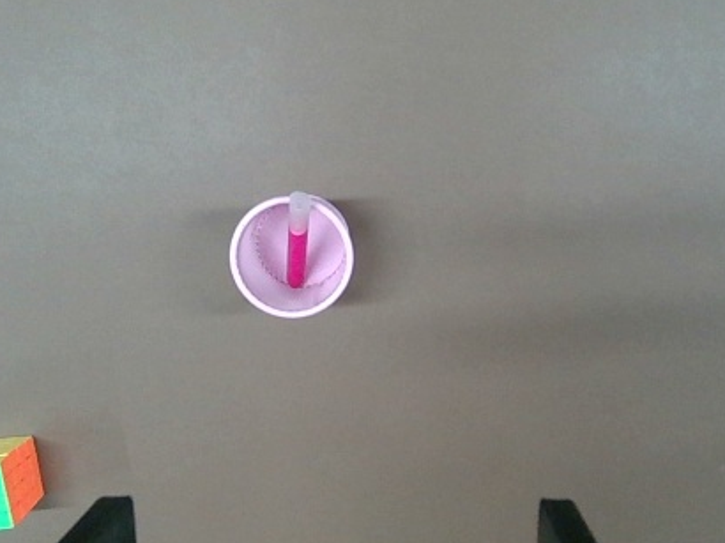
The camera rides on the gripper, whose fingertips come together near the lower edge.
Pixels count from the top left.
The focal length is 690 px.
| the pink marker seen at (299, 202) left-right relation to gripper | Left |
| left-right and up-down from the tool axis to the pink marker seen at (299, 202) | Left 0.049 m, up 0.090 m |
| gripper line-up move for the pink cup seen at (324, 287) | Left 0.037 m, up 0.022 m |
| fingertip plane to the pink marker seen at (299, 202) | 0.334 m |
